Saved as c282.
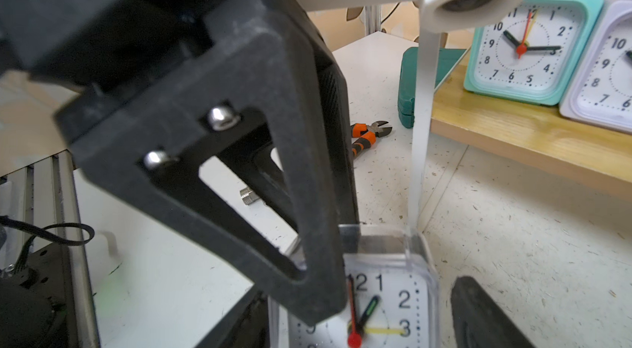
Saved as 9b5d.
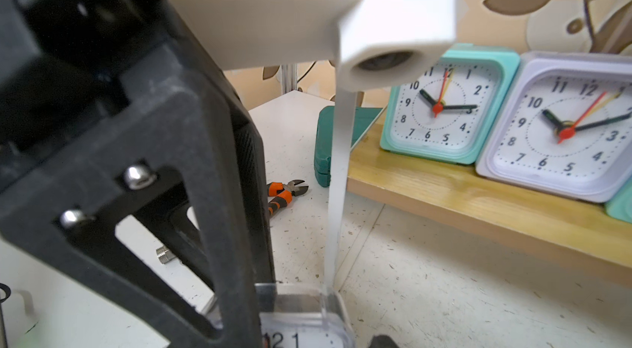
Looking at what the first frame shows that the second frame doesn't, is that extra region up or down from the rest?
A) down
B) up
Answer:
A
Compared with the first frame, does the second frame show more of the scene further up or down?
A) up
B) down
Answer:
A
